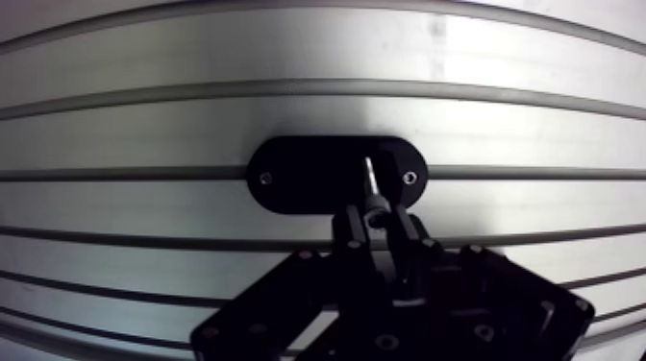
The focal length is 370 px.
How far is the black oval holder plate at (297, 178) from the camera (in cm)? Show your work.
Real size ≈ 10.6 cm
Opposite edges: (244, 175), (428, 175)
Size in the image = 428 − 244 = 184 px
Distance = focal length × real size / size in the image = 370 × 10.6 / 184 = 21.3 cm
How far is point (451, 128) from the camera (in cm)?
20.6
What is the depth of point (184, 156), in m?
0.215
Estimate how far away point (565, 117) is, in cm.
20.0
